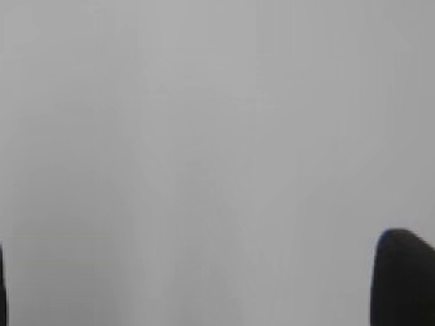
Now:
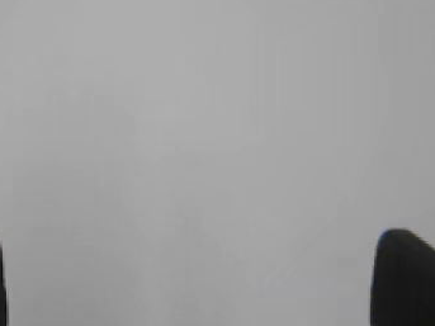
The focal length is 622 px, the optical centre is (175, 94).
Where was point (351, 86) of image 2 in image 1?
[361, 30]
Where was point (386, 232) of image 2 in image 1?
on the gripper
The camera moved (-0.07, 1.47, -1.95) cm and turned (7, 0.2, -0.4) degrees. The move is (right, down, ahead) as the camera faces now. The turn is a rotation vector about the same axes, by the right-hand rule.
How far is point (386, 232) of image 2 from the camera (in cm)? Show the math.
Same point in image 1: it moves with the camera, so can't triangulate
Depth: about 37.1 cm
